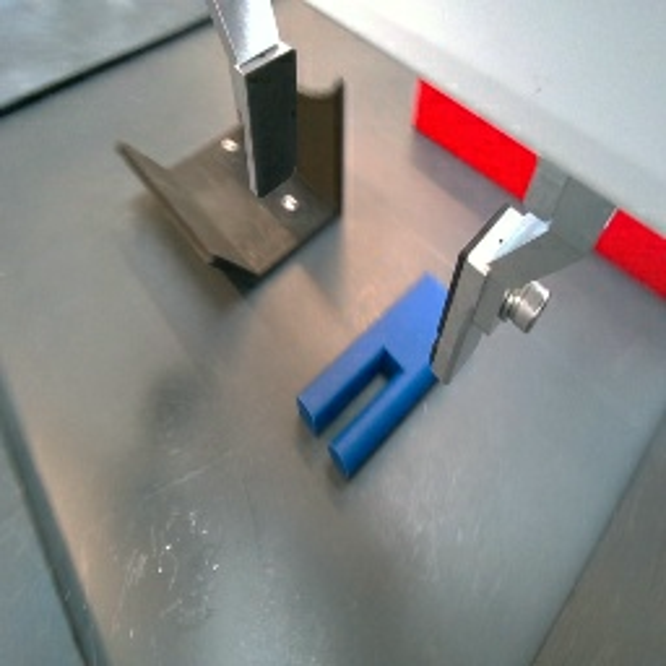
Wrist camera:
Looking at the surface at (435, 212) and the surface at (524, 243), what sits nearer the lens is the surface at (524, 243).
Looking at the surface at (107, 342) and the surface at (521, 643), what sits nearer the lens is the surface at (521, 643).
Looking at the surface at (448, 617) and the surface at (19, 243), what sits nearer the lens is the surface at (448, 617).
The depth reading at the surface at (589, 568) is 17 cm.
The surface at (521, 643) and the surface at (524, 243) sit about 14 cm from each other.
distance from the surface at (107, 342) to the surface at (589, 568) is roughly 27 cm
